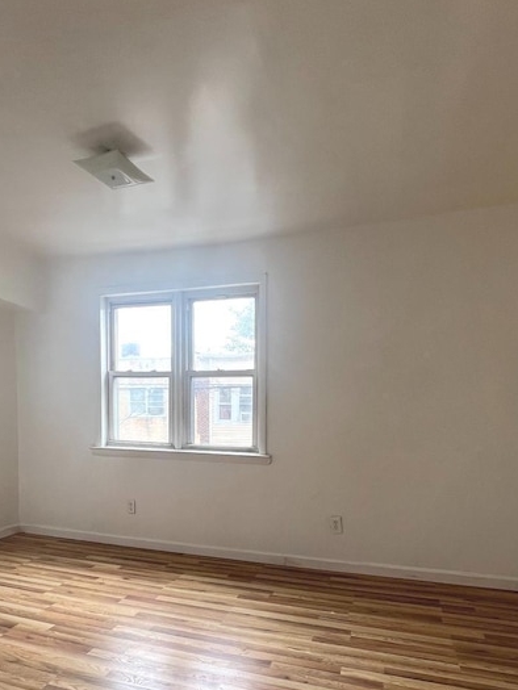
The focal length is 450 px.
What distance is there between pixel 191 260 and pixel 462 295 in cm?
212

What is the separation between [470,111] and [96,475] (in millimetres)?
3690

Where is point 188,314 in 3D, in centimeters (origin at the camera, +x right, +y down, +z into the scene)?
(-64, -22, 401)

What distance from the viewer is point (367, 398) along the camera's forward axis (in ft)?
11.2

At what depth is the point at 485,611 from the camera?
8.60 feet

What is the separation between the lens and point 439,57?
6.75ft

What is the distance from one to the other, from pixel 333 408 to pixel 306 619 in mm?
1554

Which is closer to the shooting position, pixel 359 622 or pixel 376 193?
pixel 359 622

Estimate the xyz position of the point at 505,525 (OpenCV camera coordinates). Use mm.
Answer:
(1699, 1276, 3051)

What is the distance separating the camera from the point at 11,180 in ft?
9.54

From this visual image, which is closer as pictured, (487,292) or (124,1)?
(124,1)

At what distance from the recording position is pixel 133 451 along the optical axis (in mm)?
3824

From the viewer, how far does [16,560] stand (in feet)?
10.6

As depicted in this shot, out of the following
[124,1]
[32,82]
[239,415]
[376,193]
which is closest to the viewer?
[124,1]

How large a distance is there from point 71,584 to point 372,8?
343 cm

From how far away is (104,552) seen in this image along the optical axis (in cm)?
353

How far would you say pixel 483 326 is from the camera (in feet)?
10.8

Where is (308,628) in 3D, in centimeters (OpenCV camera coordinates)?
(28, 163, 231)

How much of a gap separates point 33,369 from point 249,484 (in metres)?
2.41

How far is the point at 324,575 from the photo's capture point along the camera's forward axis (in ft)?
10.4

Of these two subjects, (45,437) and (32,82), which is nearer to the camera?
(32,82)

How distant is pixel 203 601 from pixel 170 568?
26.9 inches

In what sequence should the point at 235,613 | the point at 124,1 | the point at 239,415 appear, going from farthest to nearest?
1. the point at 239,415
2. the point at 235,613
3. the point at 124,1
